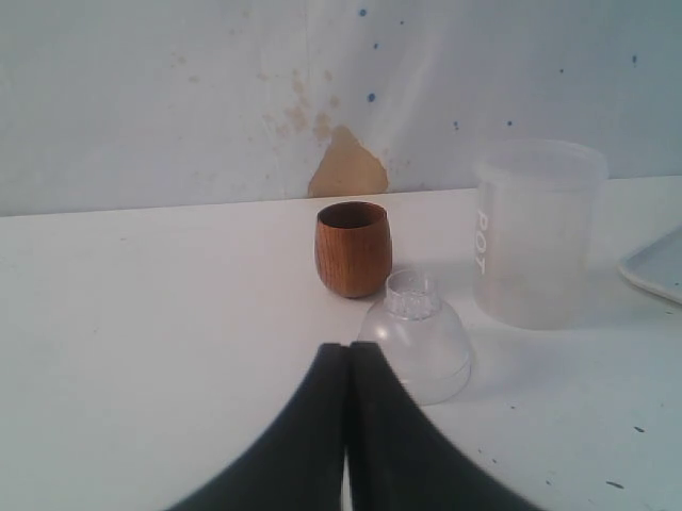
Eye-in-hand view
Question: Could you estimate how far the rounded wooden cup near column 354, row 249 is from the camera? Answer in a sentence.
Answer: Relative to the camera, the rounded wooden cup near column 354, row 249 sits at a depth of 0.472 m.

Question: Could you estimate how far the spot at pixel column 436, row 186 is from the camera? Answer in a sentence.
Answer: Relative to the camera, the spot at pixel column 436, row 186 sits at a depth of 0.767 m.

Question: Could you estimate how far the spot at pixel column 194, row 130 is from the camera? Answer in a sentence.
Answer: Relative to the camera, the spot at pixel column 194, row 130 sits at a depth of 0.711 m.

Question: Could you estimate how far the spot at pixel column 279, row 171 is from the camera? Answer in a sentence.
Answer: Relative to the camera, the spot at pixel column 279, row 171 sits at a depth of 0.745 m.

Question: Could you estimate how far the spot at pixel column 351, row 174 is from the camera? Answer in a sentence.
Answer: Relative to the camera, the spot at pixel column 351, row 174 sits at a depth of 0.753 m.

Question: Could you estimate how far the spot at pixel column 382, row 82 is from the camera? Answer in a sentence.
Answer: Relative to the camera, the spot at pixel column 382, row 82 sits at a depth of 0.697 m.

